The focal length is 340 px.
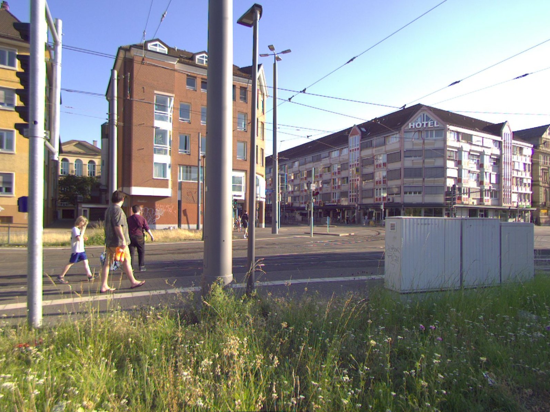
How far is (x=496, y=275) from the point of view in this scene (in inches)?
228

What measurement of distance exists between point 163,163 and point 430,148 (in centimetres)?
4450

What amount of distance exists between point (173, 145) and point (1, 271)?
28.8 m

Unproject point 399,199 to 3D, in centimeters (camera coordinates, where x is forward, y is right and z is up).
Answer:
(5901, 2127, 107)

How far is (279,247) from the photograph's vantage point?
14255mm

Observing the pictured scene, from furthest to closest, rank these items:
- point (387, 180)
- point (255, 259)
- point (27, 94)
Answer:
point (387, 180), point (255, 259), point (27, 94)

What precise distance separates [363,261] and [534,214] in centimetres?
8459

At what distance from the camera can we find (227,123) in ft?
14.7

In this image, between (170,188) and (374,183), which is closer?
(170,188)

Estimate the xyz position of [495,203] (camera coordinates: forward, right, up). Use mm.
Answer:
(66824, 42390, 539)

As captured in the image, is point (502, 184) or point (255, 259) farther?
point (502, 184)

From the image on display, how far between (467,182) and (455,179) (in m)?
3.61

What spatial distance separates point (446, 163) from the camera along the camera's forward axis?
58145mm

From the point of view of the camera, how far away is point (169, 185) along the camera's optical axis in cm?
3428

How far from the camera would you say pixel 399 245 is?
16.6 feet

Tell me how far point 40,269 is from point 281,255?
686 cm

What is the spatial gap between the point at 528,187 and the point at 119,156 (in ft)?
274

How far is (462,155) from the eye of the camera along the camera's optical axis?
6035 cm

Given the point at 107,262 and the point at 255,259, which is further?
the point at 255,259

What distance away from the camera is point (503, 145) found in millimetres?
67429

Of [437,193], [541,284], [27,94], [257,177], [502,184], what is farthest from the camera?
[502,184]

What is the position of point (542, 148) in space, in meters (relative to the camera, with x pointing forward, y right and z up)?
(76.53, 58.35, 12.19)

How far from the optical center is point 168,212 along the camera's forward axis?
3472cm
